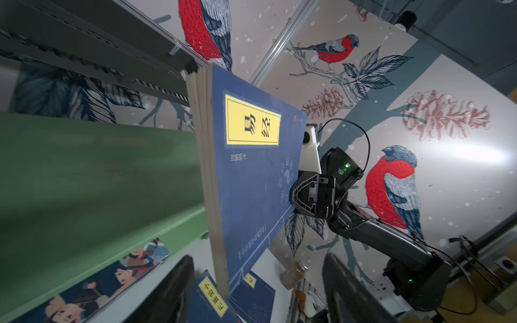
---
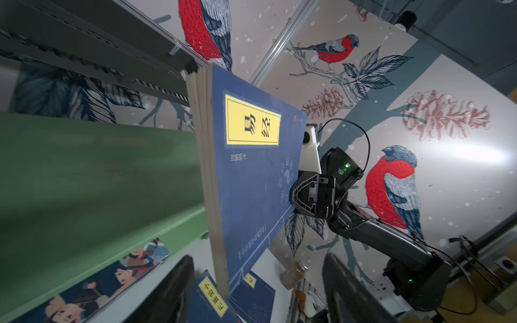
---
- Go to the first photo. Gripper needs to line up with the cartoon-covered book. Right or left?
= left
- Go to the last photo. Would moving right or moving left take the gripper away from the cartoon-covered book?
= right
